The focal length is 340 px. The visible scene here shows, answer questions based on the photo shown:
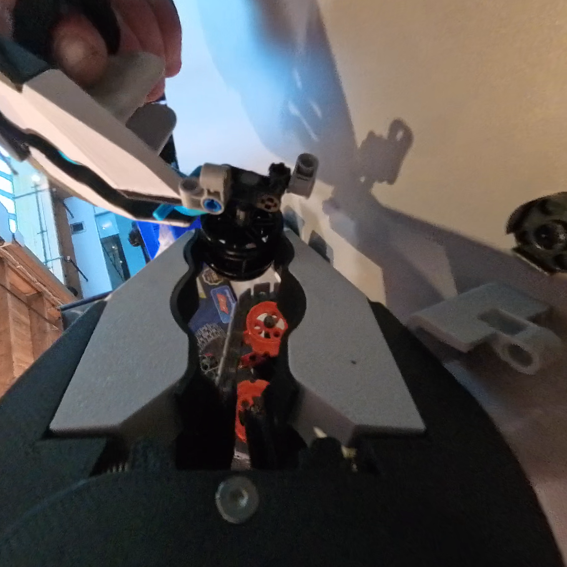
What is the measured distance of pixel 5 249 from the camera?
4.400 metres

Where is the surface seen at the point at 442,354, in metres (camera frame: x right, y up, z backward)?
(0.046, -0.020, -0.108)

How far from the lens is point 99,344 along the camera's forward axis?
0.246ft

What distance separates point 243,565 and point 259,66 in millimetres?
188

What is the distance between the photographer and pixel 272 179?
10.7 centimetres

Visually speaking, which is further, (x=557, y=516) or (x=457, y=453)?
(x=557, y=516)

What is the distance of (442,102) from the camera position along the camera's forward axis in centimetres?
8.6

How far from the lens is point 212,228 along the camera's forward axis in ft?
0.387

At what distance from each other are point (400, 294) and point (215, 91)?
20.8 cm

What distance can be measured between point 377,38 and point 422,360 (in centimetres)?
8.8

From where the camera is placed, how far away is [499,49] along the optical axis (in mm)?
71

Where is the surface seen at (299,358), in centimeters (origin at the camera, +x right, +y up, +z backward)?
(0.3, -1.6, -7.8)

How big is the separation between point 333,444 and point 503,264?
61 millimetres

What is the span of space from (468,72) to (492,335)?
0.188 ft

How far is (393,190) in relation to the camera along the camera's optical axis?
112 millimetres

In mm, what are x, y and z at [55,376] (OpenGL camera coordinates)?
(-49, -20, -67)

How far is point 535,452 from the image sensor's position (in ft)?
0.335

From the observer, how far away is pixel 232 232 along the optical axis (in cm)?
11.8
